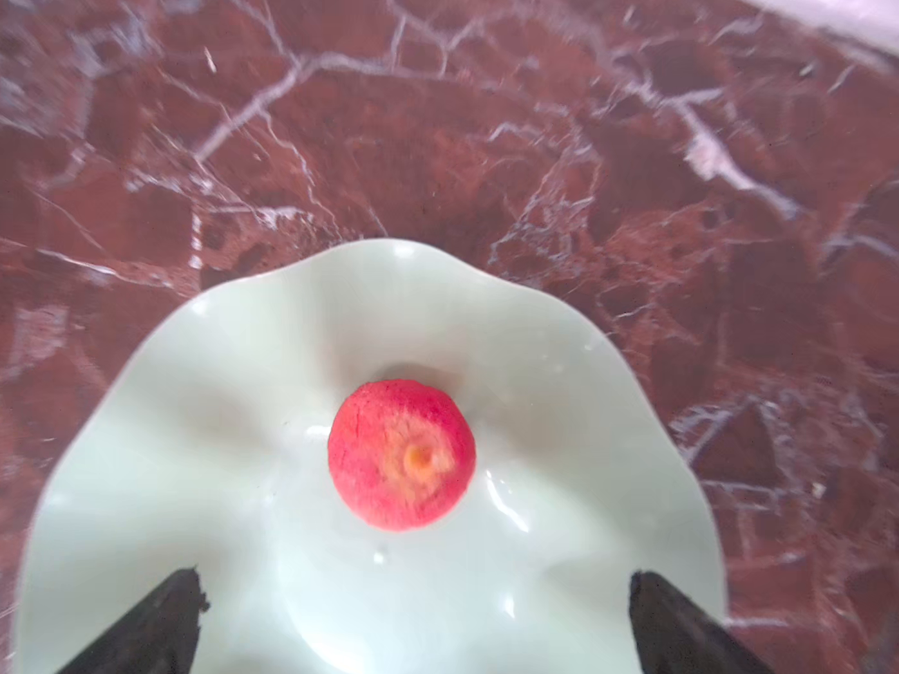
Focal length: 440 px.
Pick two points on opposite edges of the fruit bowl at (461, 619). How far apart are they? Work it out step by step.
Real span: about 21.7 cm
Edge pixels: (48, 482), (696, 482)
Span in the image = 696 - 48 = 648 px
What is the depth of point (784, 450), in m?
0.210
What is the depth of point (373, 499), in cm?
15.7
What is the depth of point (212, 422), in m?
0.170
